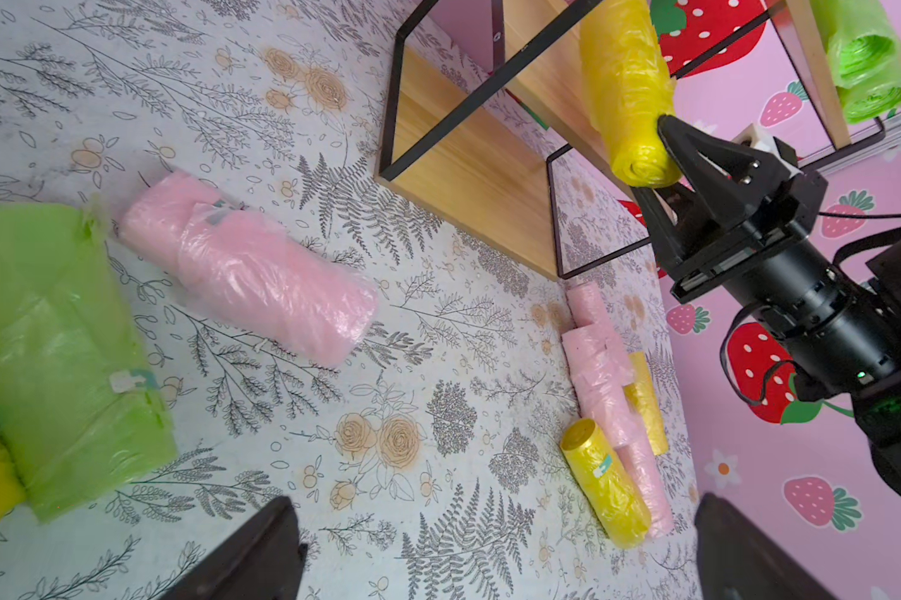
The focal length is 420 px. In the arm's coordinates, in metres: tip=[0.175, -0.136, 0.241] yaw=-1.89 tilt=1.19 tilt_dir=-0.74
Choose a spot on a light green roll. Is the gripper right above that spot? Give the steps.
Light green roll: at (44, 350)
Going straight down, the gripper lands at: (201, 533)
Gap right in the image ~ -0.092 m
Gap up in the image ~ 0.063 m
Image right, in the arm's axes = (cos(yaw), sin(yaw)) = (cos(-1.89), sin(-1.89)) = (-0.314, -0.949)
Image up, in the arm's axes = (-sin(yaw), cos(yaw)) = (0.949, -0.314)
Move = gap right * image right + gap up * image up = -0.092 * (-0.314, -0.949) + 0.063 * (0.949, -0.314) = (0.089, 0.068) m
Goal = tip + move = (0.175, -0.136) + (0.089, 0.068) = (0.264, -0.068) m
Distance to move = sqrt(0.089**2 + 0.068**2) = 0.112 m
Lined up (within 0.02 m)? 0.112 >= 0.02, so no
